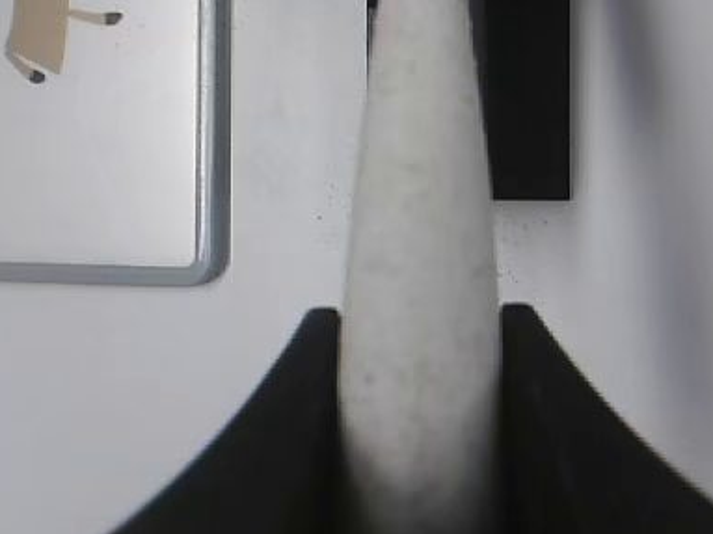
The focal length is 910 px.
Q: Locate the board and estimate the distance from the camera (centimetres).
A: <114, 149>, 36.7cm
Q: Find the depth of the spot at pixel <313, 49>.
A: 35.4cm.
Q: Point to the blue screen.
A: No blue screen in view.
